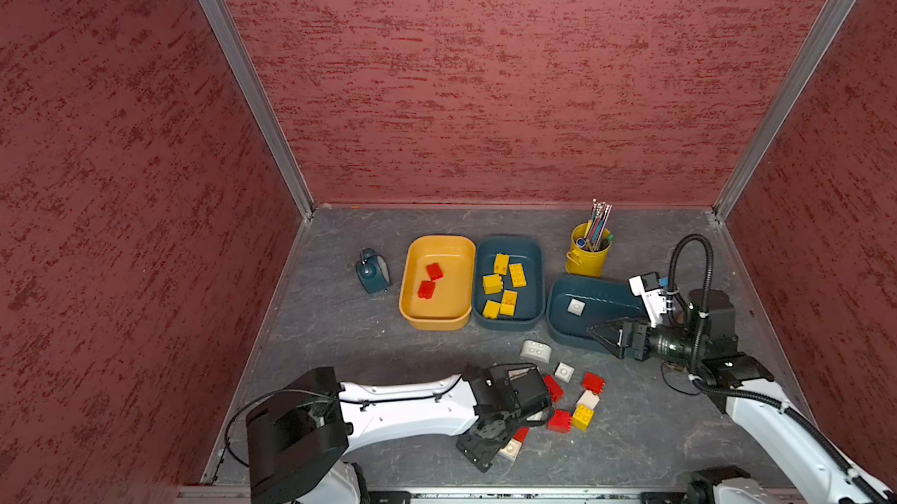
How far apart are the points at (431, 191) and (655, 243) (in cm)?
63.8
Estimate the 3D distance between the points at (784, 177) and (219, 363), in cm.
132.4
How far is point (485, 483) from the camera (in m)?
0.79
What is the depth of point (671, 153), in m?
1.14
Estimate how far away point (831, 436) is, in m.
0.89
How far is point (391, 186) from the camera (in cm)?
123.6
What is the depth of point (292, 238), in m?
1.23
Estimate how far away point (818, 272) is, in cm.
91.5
